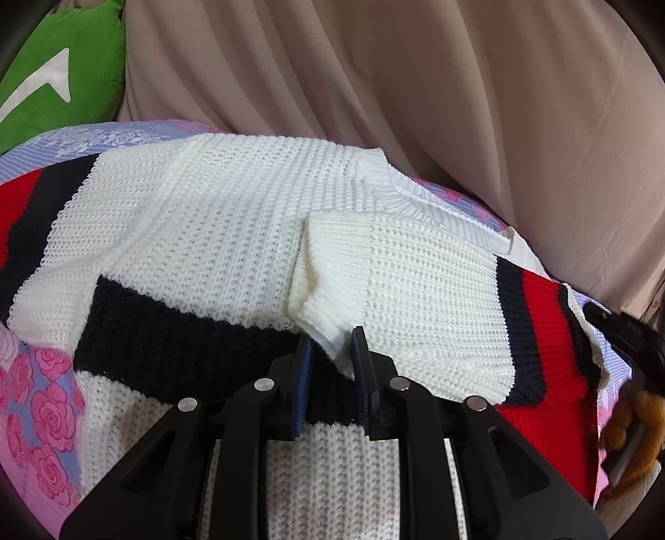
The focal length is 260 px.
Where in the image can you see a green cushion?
(53, 75)

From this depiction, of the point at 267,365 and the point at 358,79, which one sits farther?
the point at 358,79

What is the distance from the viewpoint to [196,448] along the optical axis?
0.051 m

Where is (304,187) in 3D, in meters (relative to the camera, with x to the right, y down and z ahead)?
(-0.019, -0.061, 0.175)

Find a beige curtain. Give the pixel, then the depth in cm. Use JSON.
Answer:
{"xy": [415, 83], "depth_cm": 18.3}

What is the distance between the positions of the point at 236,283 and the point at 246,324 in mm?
24

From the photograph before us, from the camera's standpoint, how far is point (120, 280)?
0.365 ft

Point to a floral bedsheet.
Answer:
[37, 399]

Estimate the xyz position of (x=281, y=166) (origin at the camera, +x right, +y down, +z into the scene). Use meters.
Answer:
(-0.038, -0.081, 0.181)

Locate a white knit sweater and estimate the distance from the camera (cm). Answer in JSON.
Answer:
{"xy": [199, 233], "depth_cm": 14.1}

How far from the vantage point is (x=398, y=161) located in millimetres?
272

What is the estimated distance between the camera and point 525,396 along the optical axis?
133 millimetres

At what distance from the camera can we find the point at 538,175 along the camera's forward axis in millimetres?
195

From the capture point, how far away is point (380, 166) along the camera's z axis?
21.5 cm

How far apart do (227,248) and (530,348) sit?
9.34 inches

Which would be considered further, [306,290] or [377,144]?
[377,144]

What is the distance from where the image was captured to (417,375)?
0.123m

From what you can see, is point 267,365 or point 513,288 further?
point 513,288

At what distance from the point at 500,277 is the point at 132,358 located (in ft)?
0.851

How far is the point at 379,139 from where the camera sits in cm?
25.5

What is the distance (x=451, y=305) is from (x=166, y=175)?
225mm
